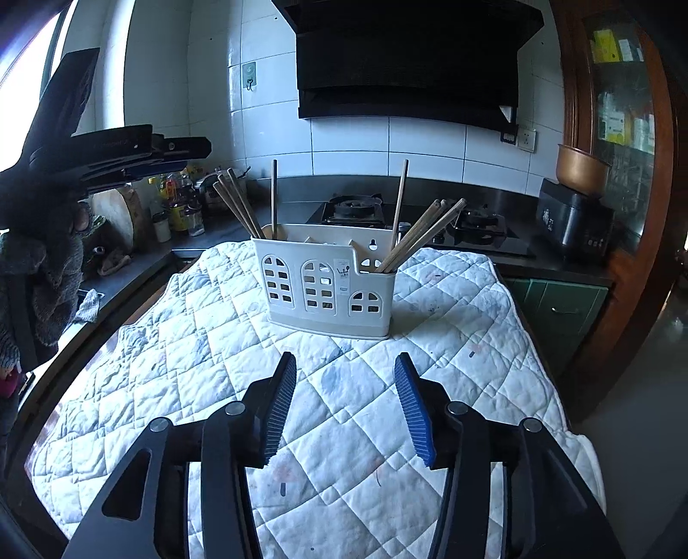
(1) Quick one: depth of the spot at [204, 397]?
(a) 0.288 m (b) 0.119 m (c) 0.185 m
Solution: a
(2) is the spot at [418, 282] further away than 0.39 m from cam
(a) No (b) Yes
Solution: b
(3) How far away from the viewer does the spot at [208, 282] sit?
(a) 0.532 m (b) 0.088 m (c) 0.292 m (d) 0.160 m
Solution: a
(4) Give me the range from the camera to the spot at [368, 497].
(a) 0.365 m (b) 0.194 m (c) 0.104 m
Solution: b
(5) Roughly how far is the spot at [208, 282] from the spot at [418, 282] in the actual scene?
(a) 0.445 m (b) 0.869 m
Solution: a
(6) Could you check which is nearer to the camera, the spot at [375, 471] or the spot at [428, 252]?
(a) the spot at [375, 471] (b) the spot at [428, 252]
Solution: a
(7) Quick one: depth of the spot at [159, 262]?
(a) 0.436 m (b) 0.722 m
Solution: b
